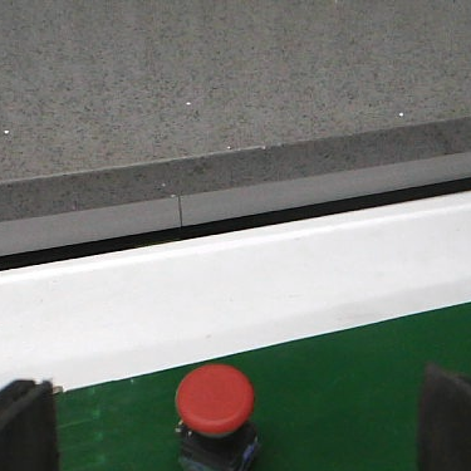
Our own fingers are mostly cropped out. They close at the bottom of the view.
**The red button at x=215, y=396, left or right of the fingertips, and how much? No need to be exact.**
7 mm to the left, roughly.

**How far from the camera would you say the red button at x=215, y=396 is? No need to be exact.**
Depth: 304 mm.

